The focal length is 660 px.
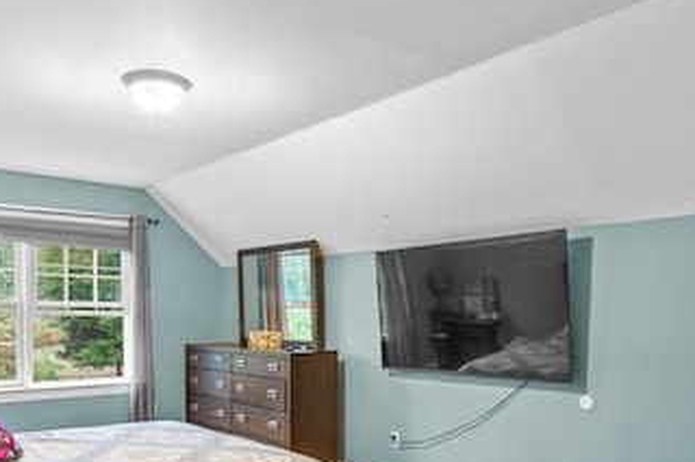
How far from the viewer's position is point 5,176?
5034 mm

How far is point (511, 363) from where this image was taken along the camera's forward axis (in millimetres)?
3794

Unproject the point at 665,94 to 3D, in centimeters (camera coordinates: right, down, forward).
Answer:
(130, -54, 281)

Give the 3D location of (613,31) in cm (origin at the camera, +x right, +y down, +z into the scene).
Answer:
(102, -75, 266)

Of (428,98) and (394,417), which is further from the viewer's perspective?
(394,417)

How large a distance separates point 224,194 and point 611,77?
313 centimetres

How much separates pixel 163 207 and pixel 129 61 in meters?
2.97

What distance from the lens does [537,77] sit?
3.00m

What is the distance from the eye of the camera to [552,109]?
3118 mm

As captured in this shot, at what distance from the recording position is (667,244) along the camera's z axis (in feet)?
10.9

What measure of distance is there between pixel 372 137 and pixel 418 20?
50.5 inches

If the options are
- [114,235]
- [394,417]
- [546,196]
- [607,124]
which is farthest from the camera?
[114,235]

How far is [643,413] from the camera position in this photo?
3.31 m

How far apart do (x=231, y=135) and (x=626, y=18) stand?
2.39 meters

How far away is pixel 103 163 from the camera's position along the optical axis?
4.89m

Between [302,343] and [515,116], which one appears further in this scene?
[302,343]

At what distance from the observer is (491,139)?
3.46 metres

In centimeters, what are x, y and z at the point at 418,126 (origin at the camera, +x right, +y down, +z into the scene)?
(38, -54, 363)

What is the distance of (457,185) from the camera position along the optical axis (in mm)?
3866

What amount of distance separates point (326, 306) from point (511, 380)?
173 cm

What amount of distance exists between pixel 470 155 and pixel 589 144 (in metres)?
0.65

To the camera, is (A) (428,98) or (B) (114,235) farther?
(B) (114,235)

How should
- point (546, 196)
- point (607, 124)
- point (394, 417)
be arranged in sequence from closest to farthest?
point (607, 124) → point (546, 196) → point (394, 417)
